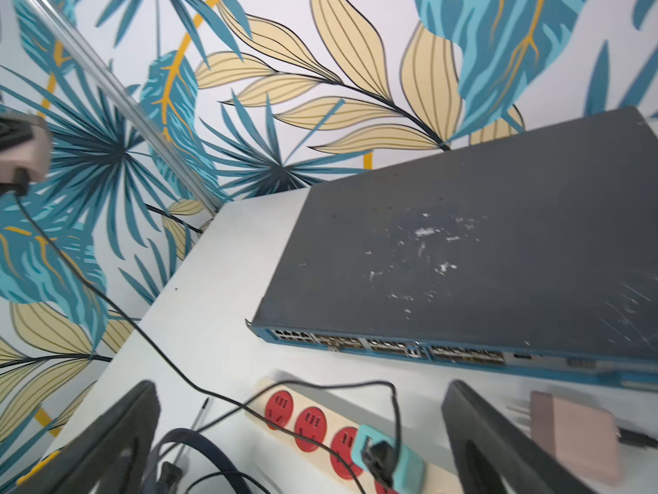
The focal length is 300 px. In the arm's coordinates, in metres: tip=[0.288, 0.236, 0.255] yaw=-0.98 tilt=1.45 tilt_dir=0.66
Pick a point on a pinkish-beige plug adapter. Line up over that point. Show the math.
Pinkish-beige plug adapter: pixel (575, 431)
Going straight down, the gripper lands at: (391, 487)
Offset right in the image ~ 0.104 m
Offset up in the image ~ 0.046 m
Image right, in the arm's axes = (cos(yaw), sin(yaw)) = (cos(-0.98), sin(-0.98)) = (0.557, -0.830)
Image up, in the arm's axes = (-sin(yaw), cos(yaw)) = (0.830, 0.557)
Move = offset right * image right + offset up * image up = 0.104 * (0.557, -0.830) + 0.046 * (0.830, 0.557) = (0.096, -0.061) m
Goal = tip + move = (0.288, 0.236) + (0.096, -0.061) = (0.384, 0.175) m
Length of the move = sqrt(0.096**2 + (-0.061)**2) = 0.114 m
Already lined up (within 0.02 m)? 0.114 >= 0.02, so no
